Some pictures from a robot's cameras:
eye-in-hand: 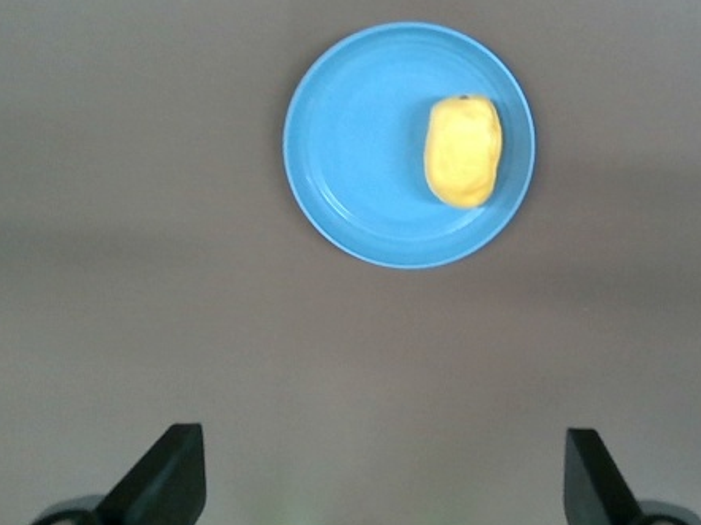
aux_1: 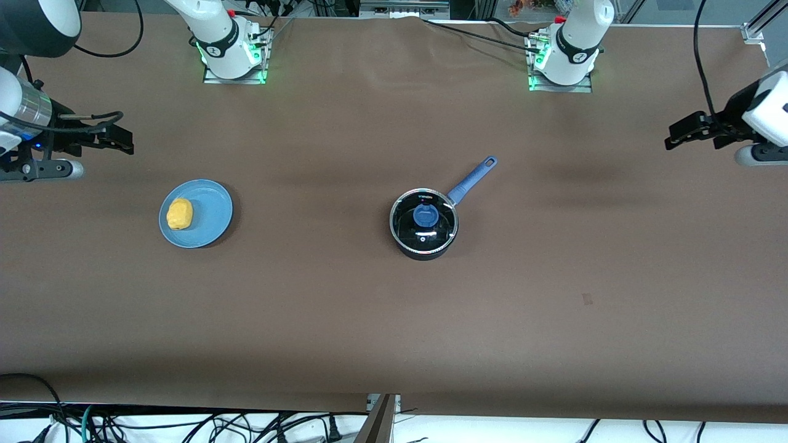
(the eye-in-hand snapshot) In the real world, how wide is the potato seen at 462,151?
Just about 60 mm.
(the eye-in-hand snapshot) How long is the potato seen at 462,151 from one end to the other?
Around 88 mm, longest side.
